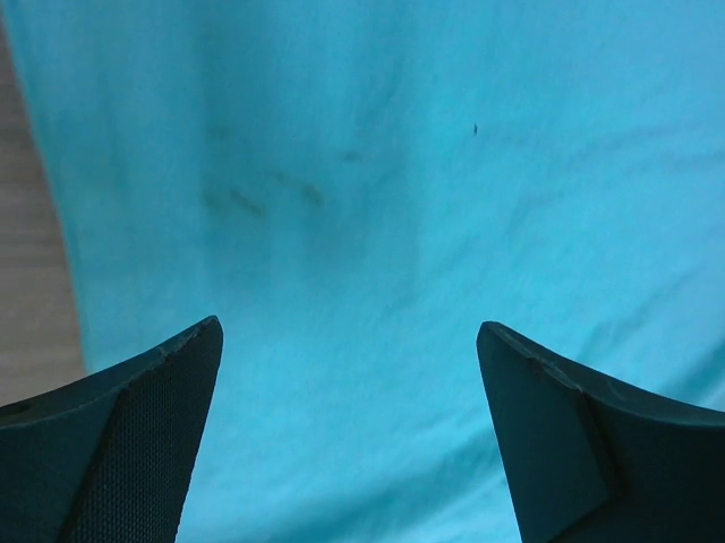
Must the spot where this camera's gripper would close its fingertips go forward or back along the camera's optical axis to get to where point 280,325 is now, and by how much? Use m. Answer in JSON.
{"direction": "forward", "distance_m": 0.048}

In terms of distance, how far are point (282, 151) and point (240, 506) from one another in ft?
0.569

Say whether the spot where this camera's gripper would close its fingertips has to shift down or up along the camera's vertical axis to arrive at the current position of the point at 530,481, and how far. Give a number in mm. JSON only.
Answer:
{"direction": "down", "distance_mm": 32}

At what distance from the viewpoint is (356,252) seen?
19.7cm

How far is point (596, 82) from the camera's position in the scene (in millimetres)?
206

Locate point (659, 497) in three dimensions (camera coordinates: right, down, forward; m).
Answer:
(0.043, 0.032, 0.063)

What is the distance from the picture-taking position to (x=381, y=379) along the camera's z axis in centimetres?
22.2

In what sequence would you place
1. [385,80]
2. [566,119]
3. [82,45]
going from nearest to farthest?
[82,45] < [385,80] < [566,119]

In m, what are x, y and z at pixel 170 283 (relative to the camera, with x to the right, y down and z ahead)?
(-0.077, 0.004, 0.178)

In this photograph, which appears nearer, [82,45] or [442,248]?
[82,45]

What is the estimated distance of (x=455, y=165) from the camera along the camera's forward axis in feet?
0.650

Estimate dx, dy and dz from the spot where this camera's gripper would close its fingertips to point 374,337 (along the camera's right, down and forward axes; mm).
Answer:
(9, 12, 64)

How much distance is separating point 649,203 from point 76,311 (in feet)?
0.919

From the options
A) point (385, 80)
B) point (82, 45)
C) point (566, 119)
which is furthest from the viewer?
point (566, 119)

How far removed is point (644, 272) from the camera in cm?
25.3

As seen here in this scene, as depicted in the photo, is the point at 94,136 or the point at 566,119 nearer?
the point at 94,136

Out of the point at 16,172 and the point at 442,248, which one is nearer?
the point at 16,172

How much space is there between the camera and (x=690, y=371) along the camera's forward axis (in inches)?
11.63

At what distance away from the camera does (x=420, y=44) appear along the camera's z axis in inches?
6.98

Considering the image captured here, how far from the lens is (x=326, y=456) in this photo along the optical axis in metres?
0.226

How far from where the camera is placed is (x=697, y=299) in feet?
0.901

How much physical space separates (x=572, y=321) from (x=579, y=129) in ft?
0.341

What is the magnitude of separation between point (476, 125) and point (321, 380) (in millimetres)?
137

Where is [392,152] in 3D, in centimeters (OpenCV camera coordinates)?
(1.2, -5.2, 18.8)

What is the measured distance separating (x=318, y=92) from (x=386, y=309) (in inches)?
3.92

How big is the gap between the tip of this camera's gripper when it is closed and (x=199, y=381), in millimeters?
51
